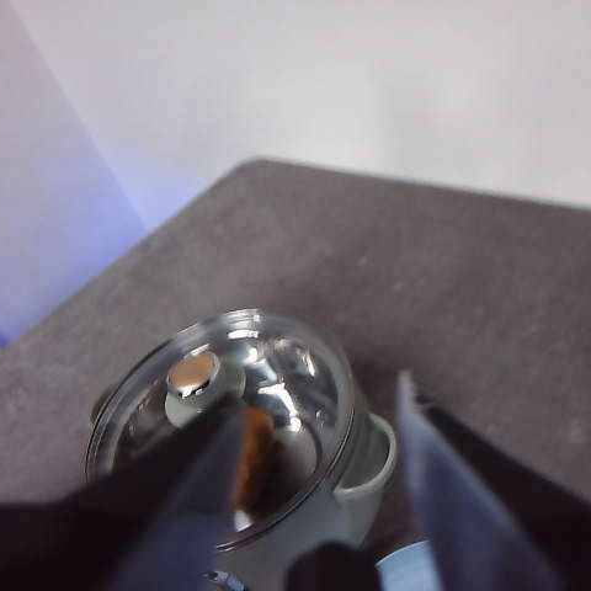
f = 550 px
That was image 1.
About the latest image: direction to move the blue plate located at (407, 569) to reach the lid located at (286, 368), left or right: left
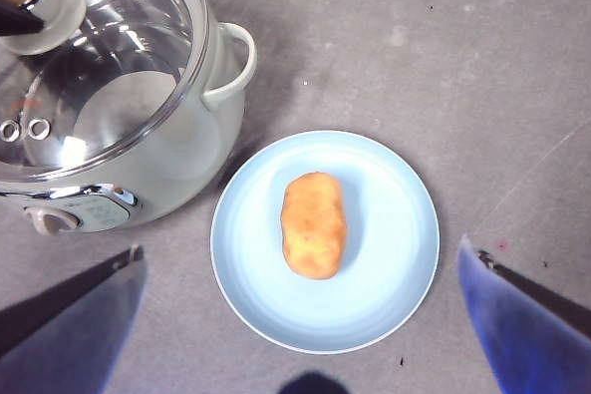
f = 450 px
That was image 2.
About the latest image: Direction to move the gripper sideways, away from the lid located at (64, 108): right.
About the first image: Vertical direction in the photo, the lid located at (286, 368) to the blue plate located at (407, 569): down.
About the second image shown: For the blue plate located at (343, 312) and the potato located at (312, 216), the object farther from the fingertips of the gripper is the blue plate.
